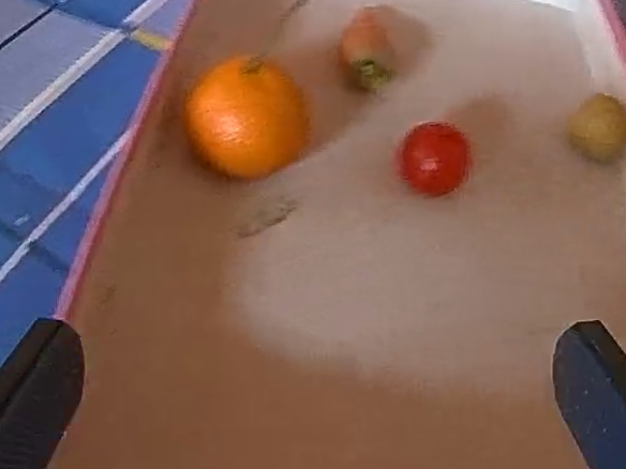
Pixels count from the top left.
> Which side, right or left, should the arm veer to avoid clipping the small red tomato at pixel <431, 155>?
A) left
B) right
A
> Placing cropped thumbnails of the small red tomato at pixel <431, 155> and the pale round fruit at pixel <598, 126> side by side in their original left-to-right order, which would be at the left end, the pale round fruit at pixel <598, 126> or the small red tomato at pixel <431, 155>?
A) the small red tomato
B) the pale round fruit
A
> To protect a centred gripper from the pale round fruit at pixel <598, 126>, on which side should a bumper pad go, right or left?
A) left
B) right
B
